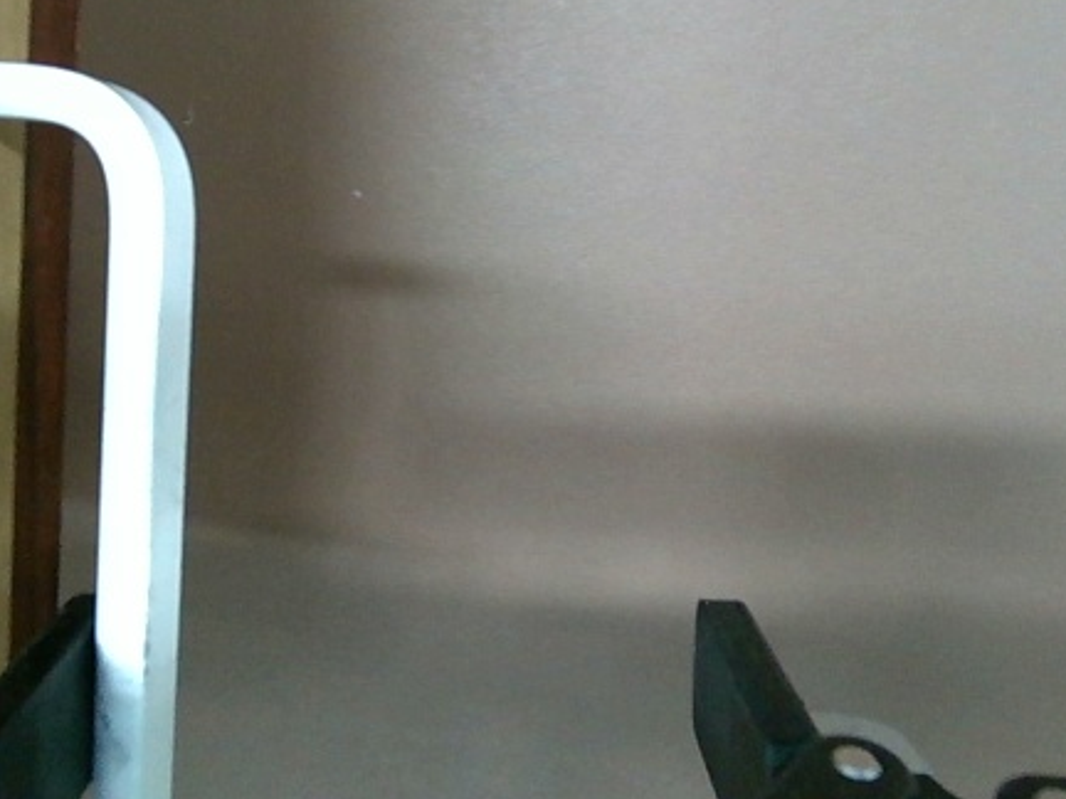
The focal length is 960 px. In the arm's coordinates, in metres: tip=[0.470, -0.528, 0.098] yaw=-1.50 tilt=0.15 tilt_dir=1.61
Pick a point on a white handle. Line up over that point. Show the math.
White handle: at (141, 425)
Spot straight below the gripper: (497, 449)
Gap right in the image ≈ -0.027 m
Gap up in the image ≈ 0.044 m
Image right, in the arm's axes = (cos(yaw), sin(yaw)) = (cos(-1.50), sin(-1.50)) = (0.071, -0.997)
Image up, in the arm's axes = (-sin(yaw), cos(yaw)) = (0.997, 0.071)
Move = gap right × image right + gap up × image up = -0.027 × (0.071, -0.997) + 0.044 × (0.997, 0.071) = (0.042, 0.030) m
Goal = tip + move = (0.470, -0.528) + (0.042, 0.030) = (0.512, -0.498) m
Length of the move = √(0.042² + 0.030²) = 0.052 m
Lined up before the move (within 0.02 m)? 0.052 ≥ 0.02, so no
